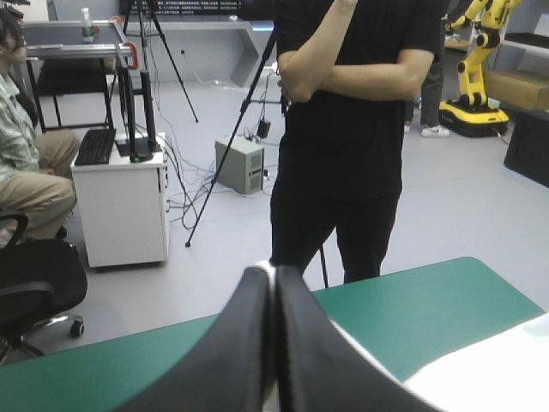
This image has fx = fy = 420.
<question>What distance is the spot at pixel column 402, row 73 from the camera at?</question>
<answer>103.2 cm.</answer>
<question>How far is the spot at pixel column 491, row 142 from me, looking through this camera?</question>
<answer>388.3 cm.</answer>
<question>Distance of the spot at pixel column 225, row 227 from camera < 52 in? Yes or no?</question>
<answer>No.</answer>
